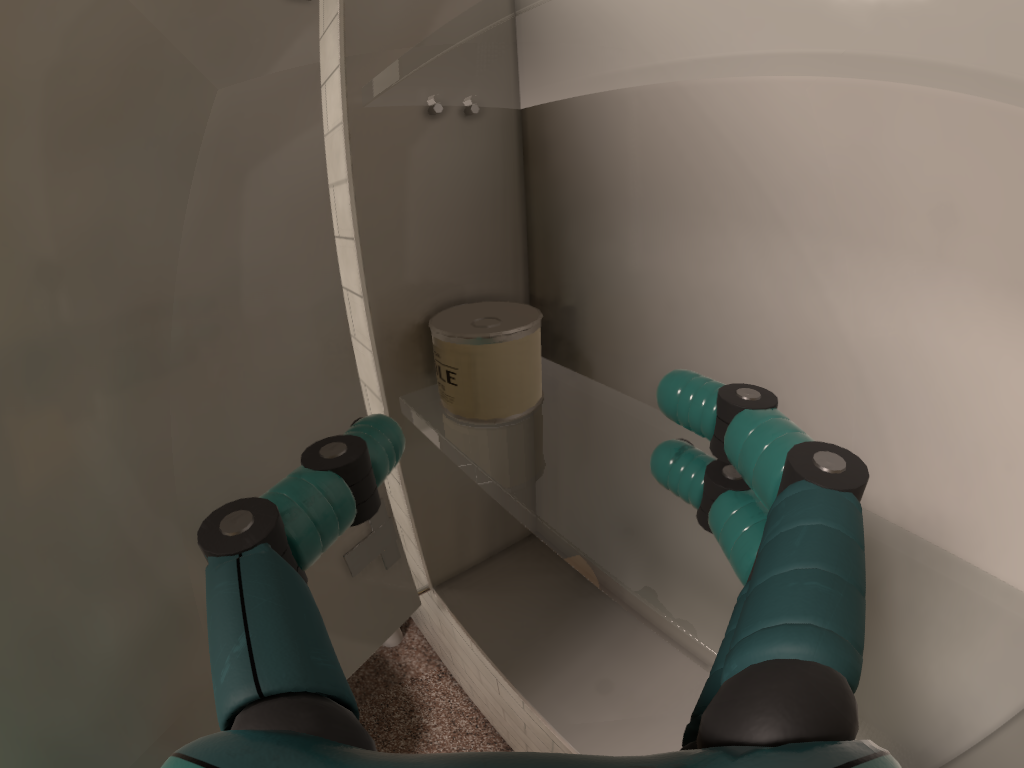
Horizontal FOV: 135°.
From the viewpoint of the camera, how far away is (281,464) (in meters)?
0.202

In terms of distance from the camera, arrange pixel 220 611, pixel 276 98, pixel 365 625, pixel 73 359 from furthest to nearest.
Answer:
pixel 365 625 → pixel 276 98 → pixel 73 359 → pixel 220 611

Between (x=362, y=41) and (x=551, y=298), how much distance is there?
198 millimetres

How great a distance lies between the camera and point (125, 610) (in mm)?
124

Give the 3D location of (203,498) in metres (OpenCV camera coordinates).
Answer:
(-0.144, 0.054, 0.163)

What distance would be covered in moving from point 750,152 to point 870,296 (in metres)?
0.076

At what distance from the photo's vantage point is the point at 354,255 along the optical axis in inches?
26.58

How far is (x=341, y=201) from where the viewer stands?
0.663 metres

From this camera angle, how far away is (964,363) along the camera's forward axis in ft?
0.315

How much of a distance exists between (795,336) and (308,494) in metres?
0.185

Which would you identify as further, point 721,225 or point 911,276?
point 721,225

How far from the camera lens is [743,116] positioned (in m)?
0.140

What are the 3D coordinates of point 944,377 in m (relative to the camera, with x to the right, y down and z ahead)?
(0.160, -0.002, 0.104)

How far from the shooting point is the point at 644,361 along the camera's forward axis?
233 millimetres

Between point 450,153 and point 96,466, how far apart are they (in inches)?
9.48

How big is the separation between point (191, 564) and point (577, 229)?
276mm

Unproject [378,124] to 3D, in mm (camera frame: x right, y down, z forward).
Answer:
(-72, -139, 197)

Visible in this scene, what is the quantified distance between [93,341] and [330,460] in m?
0.120

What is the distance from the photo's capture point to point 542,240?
10.64 inches

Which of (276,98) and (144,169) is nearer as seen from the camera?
(144,169)

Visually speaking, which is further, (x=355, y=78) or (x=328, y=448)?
(x=355, y=78)

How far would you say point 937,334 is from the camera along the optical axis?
0.340ft

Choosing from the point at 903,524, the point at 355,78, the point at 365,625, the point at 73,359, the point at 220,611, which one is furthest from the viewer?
the point at 365,625
